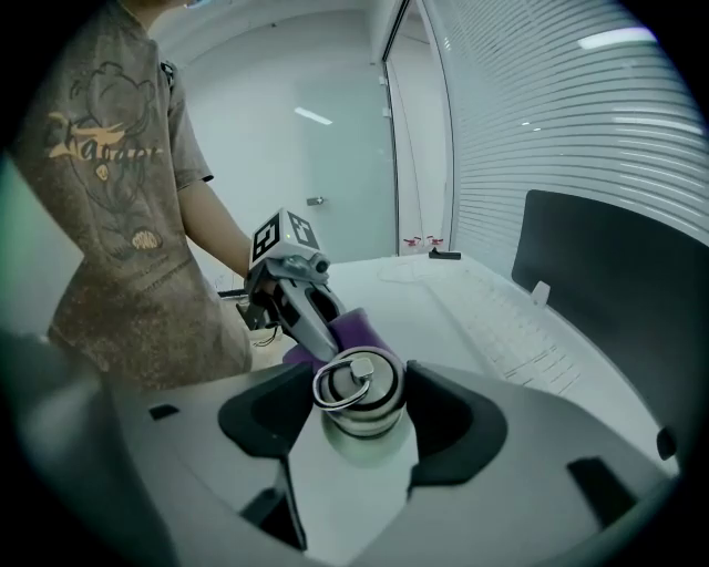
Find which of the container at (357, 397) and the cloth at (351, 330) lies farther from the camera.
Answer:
the cloth
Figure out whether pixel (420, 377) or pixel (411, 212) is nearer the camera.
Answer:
pixel (420, 377)
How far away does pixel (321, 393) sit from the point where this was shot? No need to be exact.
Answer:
around 83 millimeters
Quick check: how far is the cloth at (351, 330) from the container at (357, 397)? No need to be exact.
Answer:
around 84 millimeters
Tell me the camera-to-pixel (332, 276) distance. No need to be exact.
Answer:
around 545 millimeters
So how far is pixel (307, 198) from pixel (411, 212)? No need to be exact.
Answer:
around 1098 millimeters
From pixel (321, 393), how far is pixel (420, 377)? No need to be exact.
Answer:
around 54 millimeters
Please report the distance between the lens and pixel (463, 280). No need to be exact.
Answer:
around 419 millimeters
